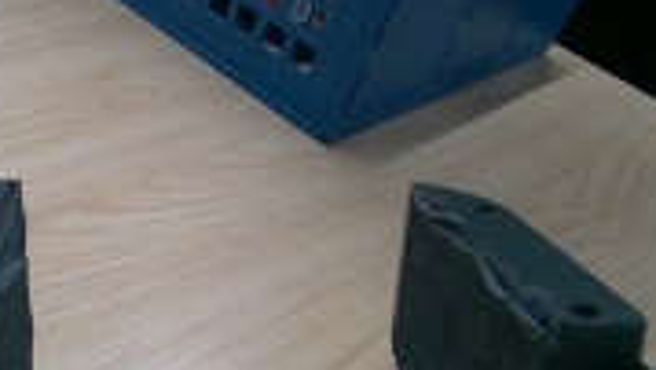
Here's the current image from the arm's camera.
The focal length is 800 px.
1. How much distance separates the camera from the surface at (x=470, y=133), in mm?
432 mm
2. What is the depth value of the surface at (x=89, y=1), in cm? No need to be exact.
40 cm
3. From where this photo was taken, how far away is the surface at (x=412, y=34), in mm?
371 mm
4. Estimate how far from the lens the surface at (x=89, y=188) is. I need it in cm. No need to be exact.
29 cm
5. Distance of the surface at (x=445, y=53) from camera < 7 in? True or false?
false
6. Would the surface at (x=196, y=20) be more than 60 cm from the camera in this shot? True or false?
false
